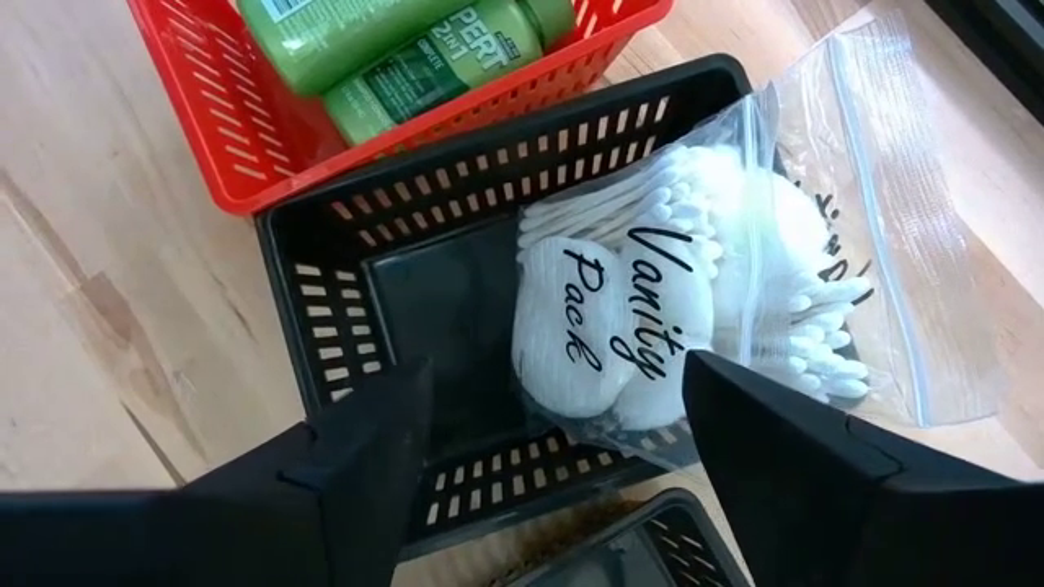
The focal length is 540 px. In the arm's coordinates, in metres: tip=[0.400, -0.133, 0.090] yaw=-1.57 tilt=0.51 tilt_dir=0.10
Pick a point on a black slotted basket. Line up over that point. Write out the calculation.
Black slotted basket: at (318, 310)
Going straight down, the gripper lands at: (564, 378)
Offset right in the picture: about -0.079 m
Offset up in the picture: about 0.021 m
Picture right, in the arm's axes = (cos(yaw), sin(yaw)) = (cos(-1.57), sin(-1.57)) = (0.001, -1.000)
Picture up, in the arm's axes = (-sin(yaw), cos(yaw)) = (1.000, 0.001)
Move = offset right * picture right + offset up * picture up = -0.079 * (0.001, -1.000) + 0.021 * (1.000, 0.001) = (0.021, 0.079) m
New position = tip + move = (0.400, -0.133) + (0.021, 0.079) = (0.421, -0.054) m
Distance to move = sqrt(0.021^2 + 0.079^2) = 0.082 m
Lined up before the move (within 0.02 m)? 0.082 >= 0.02, so no
